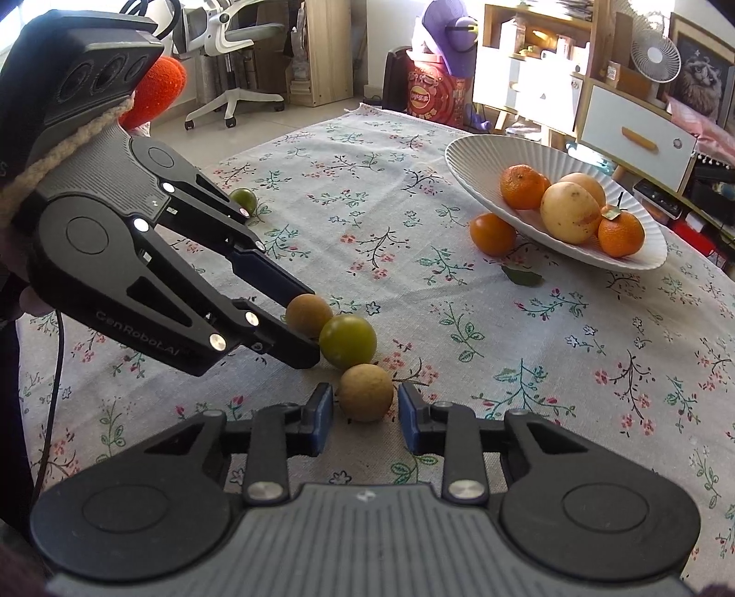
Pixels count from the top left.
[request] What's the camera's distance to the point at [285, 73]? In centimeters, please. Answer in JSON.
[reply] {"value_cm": 157}
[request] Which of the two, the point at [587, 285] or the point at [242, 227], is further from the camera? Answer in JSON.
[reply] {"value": "point at [587, 285]"}
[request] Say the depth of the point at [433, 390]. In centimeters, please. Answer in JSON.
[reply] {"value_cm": 17}
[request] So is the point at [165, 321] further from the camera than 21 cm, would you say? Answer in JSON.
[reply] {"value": false}
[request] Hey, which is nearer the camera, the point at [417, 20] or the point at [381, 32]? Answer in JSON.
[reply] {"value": "point at [417, 20]"}
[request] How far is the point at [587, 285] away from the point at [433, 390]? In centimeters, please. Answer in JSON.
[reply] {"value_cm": 15}
